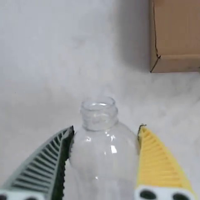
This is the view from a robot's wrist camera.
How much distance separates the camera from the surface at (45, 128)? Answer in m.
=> 0.227 m
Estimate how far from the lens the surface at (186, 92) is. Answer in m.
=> 0.211 m
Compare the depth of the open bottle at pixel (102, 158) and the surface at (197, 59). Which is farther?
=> The surface at (197, 59)
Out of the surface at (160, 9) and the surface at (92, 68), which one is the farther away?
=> The surface at (92, 68)
